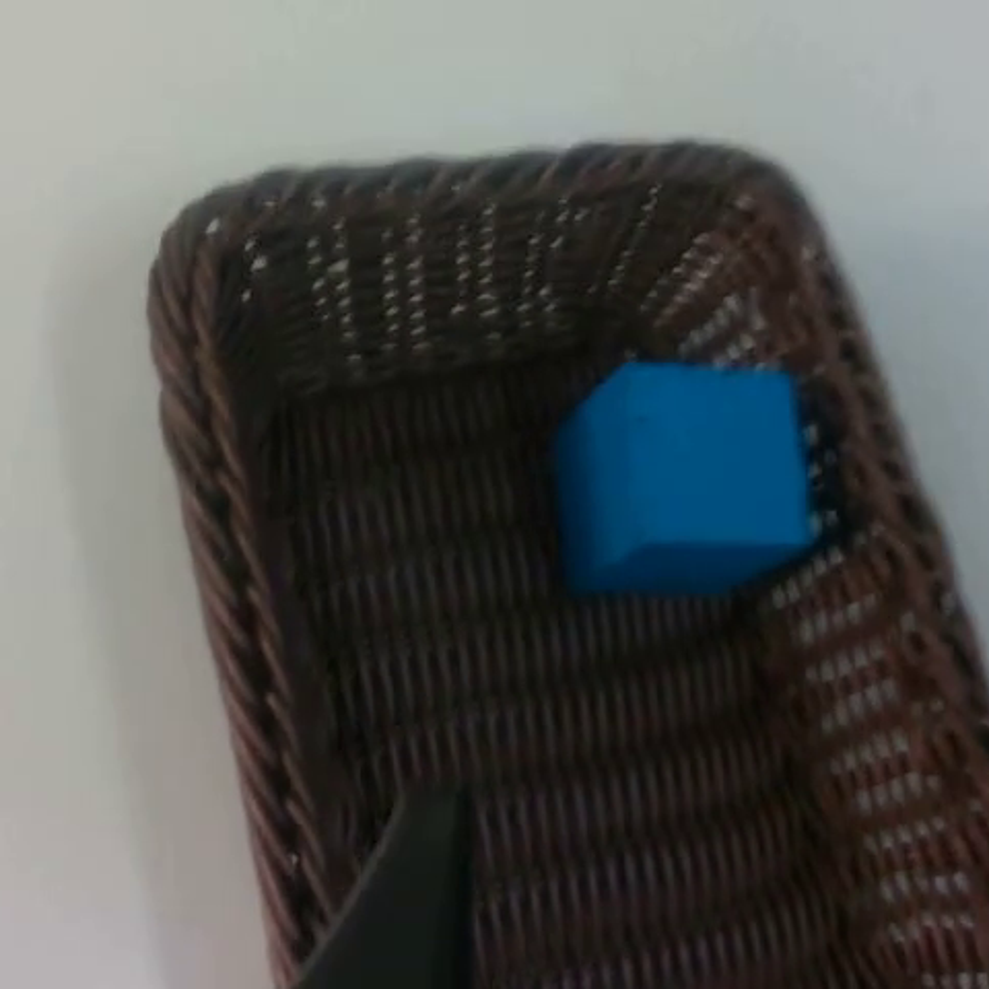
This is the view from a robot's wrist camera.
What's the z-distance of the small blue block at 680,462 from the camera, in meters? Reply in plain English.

The camera sees the small blue block at 680,462 at a depth of 0.327 meters.

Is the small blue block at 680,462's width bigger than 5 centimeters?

yes

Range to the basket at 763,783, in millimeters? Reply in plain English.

The estimated depth of the basket at 763,783 from the camera is 363 millimeters.

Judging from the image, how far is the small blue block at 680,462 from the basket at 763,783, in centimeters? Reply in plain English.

A string stretched from the small blue block at 680,462 to the basket at 763,783 would measure 10.2 centimeters.

